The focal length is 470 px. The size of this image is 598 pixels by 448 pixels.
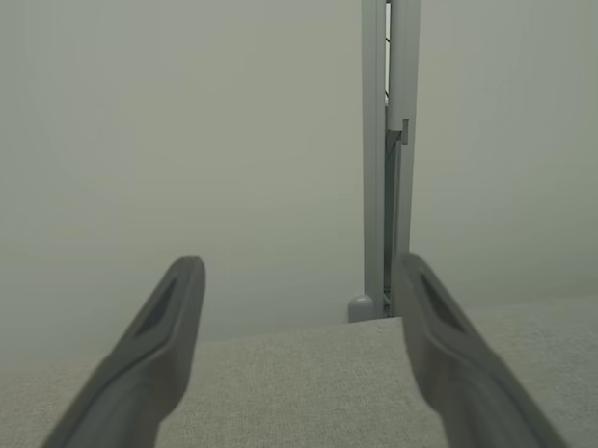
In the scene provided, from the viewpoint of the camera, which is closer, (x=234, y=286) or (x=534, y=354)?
(x=534, y=354)

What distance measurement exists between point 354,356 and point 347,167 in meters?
0.336

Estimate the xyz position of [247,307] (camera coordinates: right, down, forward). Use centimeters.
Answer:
(-7.8, 12.9, 73.2)

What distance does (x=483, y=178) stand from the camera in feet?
2.267

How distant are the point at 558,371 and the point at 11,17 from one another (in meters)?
0.702

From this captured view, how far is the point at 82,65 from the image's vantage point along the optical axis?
603 millimetres

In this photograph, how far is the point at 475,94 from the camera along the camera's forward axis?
0.648m

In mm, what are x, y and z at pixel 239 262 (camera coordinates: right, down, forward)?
(-86, 56, 705)

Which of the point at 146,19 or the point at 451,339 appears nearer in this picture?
the point at 451,339

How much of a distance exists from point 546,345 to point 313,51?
0.438 metres

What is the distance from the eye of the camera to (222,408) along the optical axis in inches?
13.25

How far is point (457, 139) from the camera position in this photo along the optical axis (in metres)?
0.670

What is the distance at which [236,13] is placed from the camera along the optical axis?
23.20 inches

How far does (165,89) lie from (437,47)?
36.4 centimetres

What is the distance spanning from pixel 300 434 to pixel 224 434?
51 millimetres

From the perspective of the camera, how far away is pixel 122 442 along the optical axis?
0.062 meters

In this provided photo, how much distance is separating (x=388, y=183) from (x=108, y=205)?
40.3 cm

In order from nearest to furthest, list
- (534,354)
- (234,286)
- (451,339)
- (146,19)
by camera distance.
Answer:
(451,339)
(534,354)
(146,19)
(234,286)

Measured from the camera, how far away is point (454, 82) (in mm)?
642

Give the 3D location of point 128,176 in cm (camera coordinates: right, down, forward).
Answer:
(-23.3, -6.7, 65.4)

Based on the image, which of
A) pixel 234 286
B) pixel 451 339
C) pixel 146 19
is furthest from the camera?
pixel 234 286

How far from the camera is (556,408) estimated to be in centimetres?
30.0
